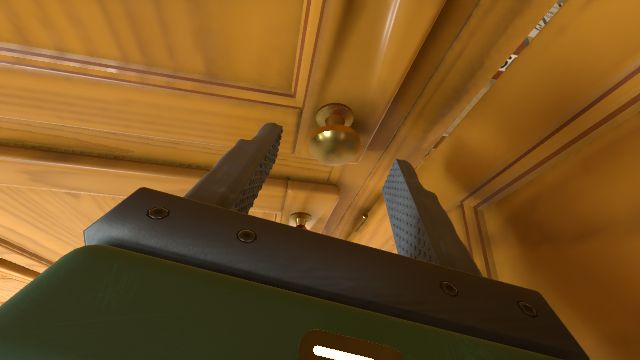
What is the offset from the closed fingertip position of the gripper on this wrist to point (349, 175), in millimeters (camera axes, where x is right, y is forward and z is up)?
(22, 121, -8)

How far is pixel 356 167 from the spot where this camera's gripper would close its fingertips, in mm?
111

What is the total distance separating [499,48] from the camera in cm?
17.8

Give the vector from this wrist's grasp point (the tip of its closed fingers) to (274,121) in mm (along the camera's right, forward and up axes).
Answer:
(-42, 25, 29)

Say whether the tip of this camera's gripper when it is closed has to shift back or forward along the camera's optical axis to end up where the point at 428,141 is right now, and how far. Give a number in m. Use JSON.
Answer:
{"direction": "forward", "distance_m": 0.070}

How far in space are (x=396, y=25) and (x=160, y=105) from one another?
0.519 ft

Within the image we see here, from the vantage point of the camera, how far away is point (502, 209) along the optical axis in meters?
0.16

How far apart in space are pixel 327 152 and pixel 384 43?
2.69 inches

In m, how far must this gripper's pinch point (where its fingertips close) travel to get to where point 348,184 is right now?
0.14

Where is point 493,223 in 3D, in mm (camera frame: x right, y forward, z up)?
(97, 164, -24)

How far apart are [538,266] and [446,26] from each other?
0.13 meters

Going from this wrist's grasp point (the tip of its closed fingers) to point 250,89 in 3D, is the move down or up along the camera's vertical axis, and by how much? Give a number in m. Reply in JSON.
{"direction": "up", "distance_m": 0.046}

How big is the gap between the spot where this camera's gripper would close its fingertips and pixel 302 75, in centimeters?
5.5

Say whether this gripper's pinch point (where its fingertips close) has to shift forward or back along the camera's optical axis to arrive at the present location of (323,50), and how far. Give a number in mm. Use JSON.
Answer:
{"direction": "back", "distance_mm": 25}

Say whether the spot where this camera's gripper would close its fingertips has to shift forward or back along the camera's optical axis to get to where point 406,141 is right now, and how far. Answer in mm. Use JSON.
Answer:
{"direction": "forward", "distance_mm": 71}

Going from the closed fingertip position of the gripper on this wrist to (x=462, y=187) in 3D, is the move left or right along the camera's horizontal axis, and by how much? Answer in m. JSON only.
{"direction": "right", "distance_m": 0.080}

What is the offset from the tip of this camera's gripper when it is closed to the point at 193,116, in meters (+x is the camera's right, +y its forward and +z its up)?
(-0.099, 0.023, 0.032)

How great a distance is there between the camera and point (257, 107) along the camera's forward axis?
0.20 m

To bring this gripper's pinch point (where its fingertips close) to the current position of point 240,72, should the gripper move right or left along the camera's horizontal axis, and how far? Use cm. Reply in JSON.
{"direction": "left", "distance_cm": 5.9}

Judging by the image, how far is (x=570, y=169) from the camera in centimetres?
12.5
